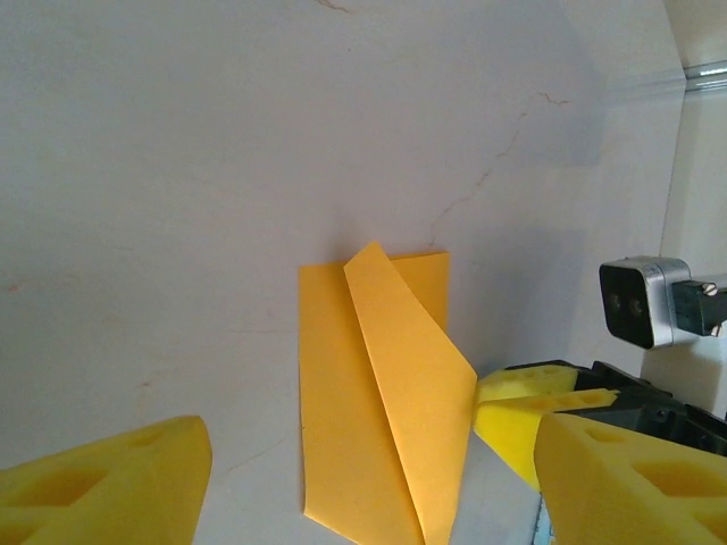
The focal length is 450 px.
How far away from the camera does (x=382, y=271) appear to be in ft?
0.600

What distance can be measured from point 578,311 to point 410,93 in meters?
0.287

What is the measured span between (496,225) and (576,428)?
20.2 cm

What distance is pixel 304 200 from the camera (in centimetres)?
16.3

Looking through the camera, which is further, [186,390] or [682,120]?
[682,120]

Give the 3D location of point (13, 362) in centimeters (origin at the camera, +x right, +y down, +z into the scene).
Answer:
(-8.3, 2.2, 10.5)

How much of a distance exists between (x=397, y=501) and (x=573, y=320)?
0.805ft

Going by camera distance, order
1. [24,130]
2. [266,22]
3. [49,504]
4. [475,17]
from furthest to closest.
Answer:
[475,17], [266,22], [24,130], [49,504]

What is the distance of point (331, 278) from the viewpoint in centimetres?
17.5

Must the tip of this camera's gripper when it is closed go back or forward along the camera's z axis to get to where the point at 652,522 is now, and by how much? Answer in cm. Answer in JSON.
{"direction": "back", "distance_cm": 3.7}

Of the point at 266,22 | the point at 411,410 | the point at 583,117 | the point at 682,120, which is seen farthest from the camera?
the point at 682,120

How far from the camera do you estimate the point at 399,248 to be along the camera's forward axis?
20.4 cm

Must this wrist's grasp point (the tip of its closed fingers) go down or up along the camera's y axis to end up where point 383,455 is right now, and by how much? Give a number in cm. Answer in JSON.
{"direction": "down", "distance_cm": 5.2}

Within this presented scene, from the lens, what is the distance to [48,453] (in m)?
0.112

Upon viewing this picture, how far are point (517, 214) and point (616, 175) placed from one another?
21.9cm

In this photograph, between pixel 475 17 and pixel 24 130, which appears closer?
pixel 24 130

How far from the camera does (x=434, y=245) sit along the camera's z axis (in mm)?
225

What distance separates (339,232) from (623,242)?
42.0 cm

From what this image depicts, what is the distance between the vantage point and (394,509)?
0.221 meters

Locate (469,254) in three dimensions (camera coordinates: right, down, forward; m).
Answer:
(0.059, -0.010, 0.250)

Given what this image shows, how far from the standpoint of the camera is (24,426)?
0.108m

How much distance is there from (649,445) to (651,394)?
6.23 inches

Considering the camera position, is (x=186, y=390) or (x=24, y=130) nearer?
(x=24, y=130)

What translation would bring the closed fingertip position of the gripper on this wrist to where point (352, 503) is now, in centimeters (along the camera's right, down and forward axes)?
(-0.7, 6.9, 10.6)

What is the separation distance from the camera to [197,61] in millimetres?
128

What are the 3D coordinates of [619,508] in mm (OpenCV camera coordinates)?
(37, 34, 64)

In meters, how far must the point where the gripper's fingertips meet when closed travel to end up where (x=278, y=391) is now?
0.077
